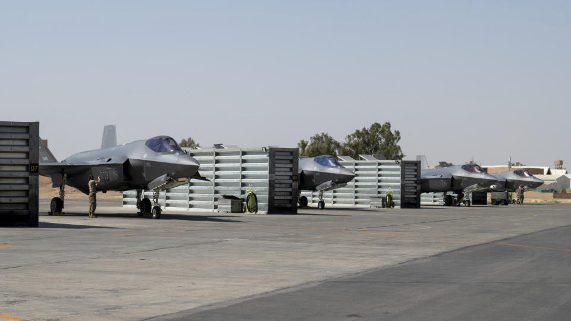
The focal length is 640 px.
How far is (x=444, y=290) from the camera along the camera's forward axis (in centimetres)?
884

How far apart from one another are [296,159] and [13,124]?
16.2 meters

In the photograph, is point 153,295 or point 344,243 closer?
point 153,295

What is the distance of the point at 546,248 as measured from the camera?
50.1ft

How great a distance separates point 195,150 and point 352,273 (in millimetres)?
26960

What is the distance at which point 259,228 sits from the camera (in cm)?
2083

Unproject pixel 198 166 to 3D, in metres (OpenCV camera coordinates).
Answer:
(-3.55, 0.25, 26.25)

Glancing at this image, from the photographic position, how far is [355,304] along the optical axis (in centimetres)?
780

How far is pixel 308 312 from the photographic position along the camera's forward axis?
23.9 feet

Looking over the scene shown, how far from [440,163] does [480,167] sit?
5095mm

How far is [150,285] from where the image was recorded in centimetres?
902

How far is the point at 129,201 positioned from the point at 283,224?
1956 cm

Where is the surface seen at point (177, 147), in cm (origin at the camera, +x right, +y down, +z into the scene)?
(-460, -55, 2748)

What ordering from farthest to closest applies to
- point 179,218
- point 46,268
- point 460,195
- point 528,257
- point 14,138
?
point 460,195, point 179,218, point 14,138, point 528,257, point 46,268

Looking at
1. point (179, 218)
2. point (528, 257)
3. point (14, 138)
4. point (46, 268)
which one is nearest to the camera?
point (46, 268)

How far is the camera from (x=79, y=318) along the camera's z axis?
675cm

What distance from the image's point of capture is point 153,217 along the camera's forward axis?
26484 mm

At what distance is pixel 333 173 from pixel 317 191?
182cm

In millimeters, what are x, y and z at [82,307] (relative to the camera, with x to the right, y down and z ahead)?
(-2306, 1676, 7340)

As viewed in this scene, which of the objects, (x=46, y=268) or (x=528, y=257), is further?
(x=528, y=257)

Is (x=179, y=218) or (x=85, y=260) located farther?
(x=179, y=218)

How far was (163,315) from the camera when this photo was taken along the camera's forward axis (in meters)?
6.99

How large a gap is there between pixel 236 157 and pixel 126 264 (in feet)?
76.2
